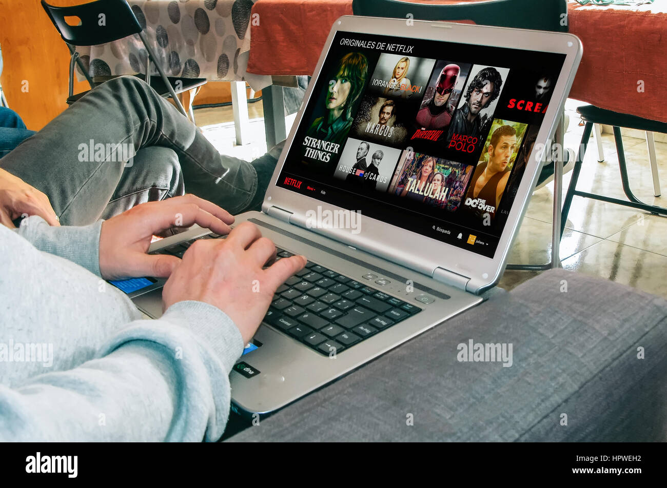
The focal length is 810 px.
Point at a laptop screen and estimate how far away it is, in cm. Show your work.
Pixel: (422, 134)
Endpoints: (292, 144), (540, 124)
Span in pixels = sqrt((540 - 292)^2 + (144 - 124)^2) = 249 px
Real span: about 25.6 cm
Depth = focal length * real span / span in pixels = 810 * 25.6 / 249 = 83.3 cm
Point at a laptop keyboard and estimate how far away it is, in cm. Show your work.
Pixel: (327, 307)
Endpoints: (159, 251), (419, 311)
Span in pixels = sqrt((419 - 159)^2 + (311 - 251)^2) = 267 px
Real span: about 23.7 cm
Depth = focal length * real span / span in pixels = 810 * 23.7 / 267 = 71.9 cm
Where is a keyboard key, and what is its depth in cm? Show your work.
Pixel: (355, 317)
Endpoints: (337, 323), (373, 312)
Span in pixels = sqrt((373 - 337)^2 + (323 - 312)^2) = 38 px
Real span: about 3.3 cm
Depth = focal length * real span / span in pixels = 810 * 3.3 / 38 = 70.3 cm
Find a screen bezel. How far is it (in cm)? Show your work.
Pixel: (409, 239)
Endpoints: (371, 252), (518, 31)
Span in pixels = sqrt((518 - 371)^2 + (252 - 31)^2) = 265 px
Real span: about 26.4 cm
Depth = focal length * real span / span in pixels = 810 * 26.4 / 265 = 80.7 cm
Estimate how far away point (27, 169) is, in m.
1.064
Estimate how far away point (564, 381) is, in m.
0.584
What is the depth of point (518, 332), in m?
0.626
